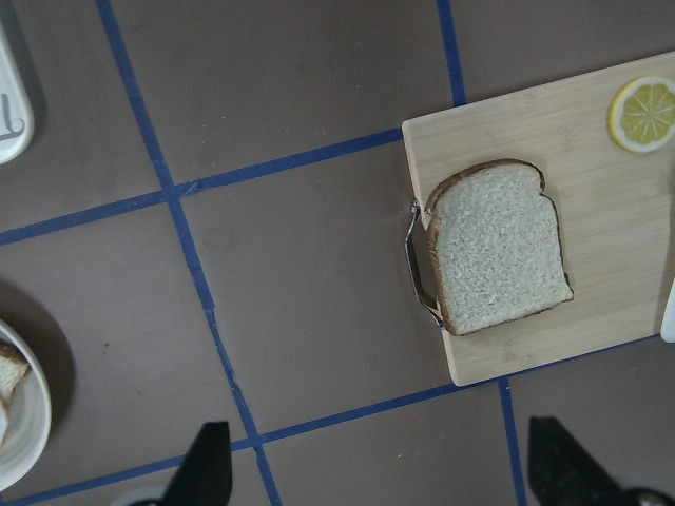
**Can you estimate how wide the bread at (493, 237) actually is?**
103 millimeters

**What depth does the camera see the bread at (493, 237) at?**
387 millimeters

